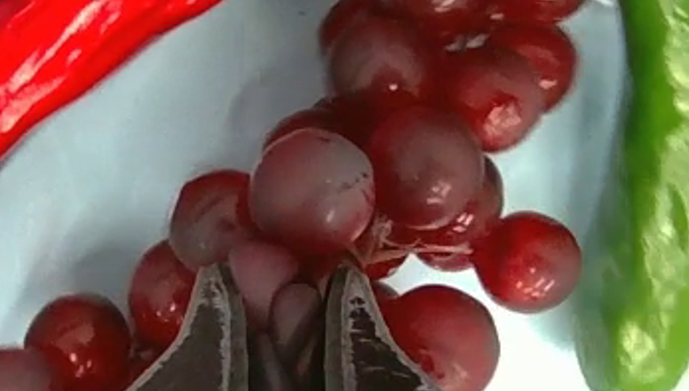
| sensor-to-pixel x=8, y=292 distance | 189 mm |
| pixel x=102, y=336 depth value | 165 mm |
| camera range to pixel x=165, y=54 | 184 mm |
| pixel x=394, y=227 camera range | 152 mm |
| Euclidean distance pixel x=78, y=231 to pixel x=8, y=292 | 21 mm |
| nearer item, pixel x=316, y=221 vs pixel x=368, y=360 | Pixel x=368, y=360 |
